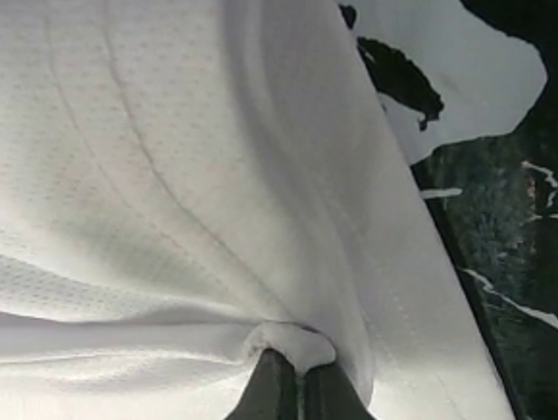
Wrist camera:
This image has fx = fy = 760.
The depth of point (54, 170) is 4.0 inches.
The distance between the lens and point (455, 328) is 5.1 inches.
From the lens, point (489, 409) is about 5.9 inches away.
Weighing point (376, 162) against point (14, 351) for camera distance, the nearer is point (376, 162).
Point (56, 143) sits 3.8 inches from the camera.
